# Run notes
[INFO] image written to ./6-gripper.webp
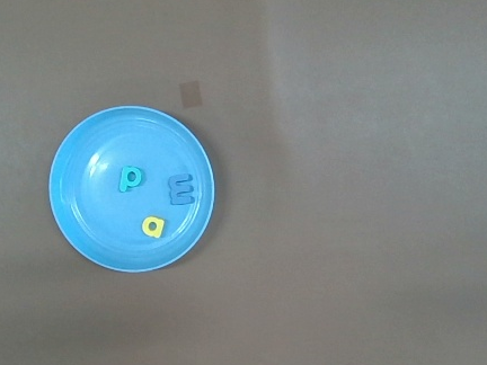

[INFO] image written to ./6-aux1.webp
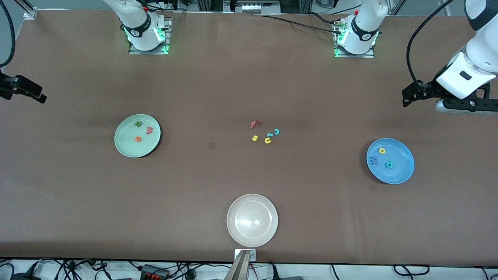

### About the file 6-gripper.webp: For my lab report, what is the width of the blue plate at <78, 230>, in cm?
20.0

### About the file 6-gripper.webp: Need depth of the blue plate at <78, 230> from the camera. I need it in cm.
53.8

